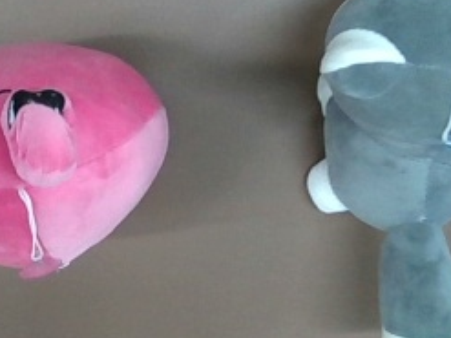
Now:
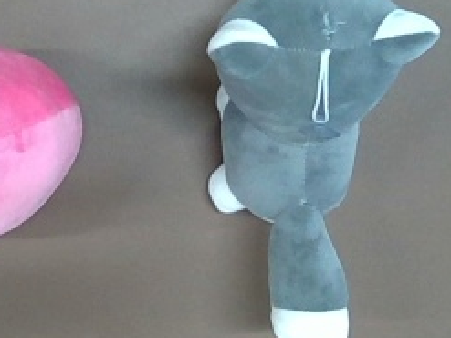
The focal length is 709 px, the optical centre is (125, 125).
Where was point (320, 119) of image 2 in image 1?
out of view
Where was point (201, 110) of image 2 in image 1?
[300, 99]
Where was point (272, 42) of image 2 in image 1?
[400, 59]
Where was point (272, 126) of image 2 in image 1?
[391, 141]
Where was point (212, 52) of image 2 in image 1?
[328, 73]
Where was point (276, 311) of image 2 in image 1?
[388, 336]
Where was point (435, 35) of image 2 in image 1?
out of view
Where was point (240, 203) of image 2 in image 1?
[344, 206]
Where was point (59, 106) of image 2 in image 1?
[144, 118]
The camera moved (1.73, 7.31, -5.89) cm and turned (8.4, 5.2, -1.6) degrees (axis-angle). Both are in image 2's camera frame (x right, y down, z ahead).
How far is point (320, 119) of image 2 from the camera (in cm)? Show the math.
Match in image 1: out of view, so can't triangulate
Depth by eye ≈ 44.7 cm
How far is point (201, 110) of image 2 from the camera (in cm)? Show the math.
Match in image 1: (300, 99)
Lens distortion: small
Without the rotation = (300, 99) rotated by (-8.4, -5.2, 1.6) degrees = (233, 207)
Parallax in y = 207 - 110 = 97 px
Pixels from centre = 207 - 125 = 82 px
Depth = (focal length * move down - pixels from centre * move ahead) / parallax = (709 * 7.31 - 82 * (-5.89)) / 97 = (5182.79 - (-482.98)) / 97 = 5665.77 / 97 = 58.4 cm
